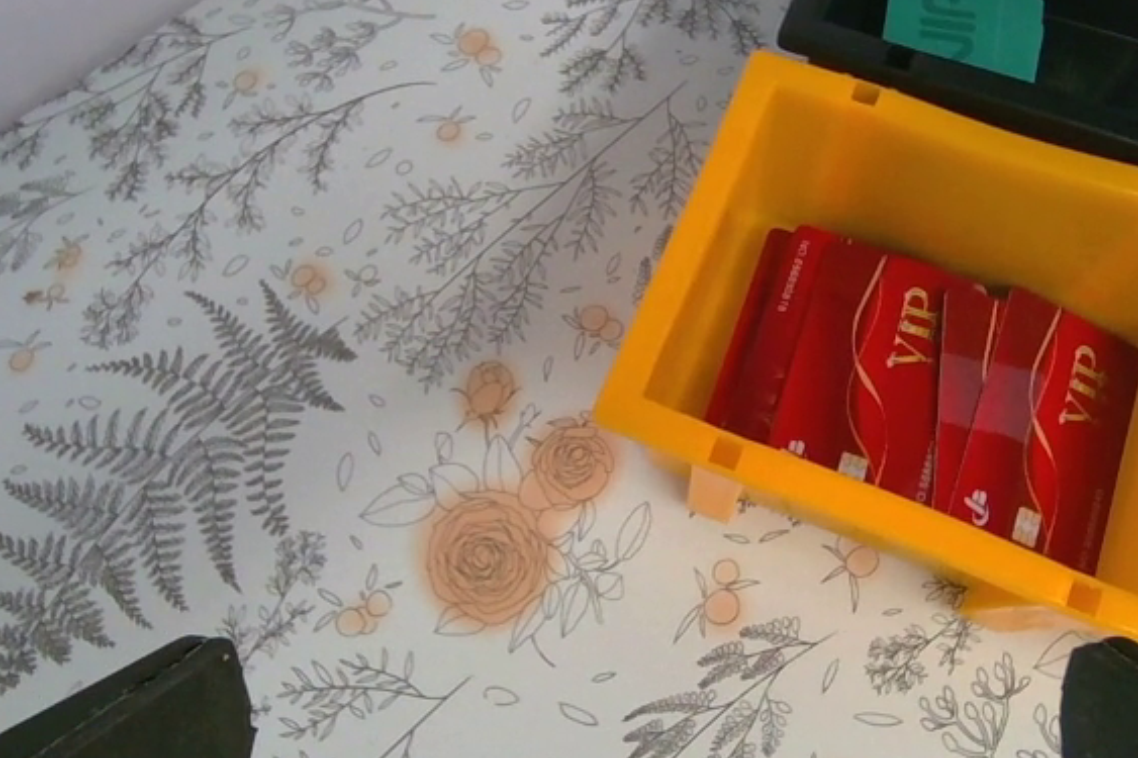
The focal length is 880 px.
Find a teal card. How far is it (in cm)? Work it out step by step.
Location: (963, 19)
Edges: (886, 7), (1041, 31)
Apparent size = sqrt((1041 - 886)^2 + (31 - 7)^2) = 157 px
Actual size ≈ 5.8 cm
Depth = focal length * actual size / apparent size = 880 * 5.8 / 157 = 32.5 cm
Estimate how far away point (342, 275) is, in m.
0.320
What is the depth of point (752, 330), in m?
0.292
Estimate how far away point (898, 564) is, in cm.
27.9
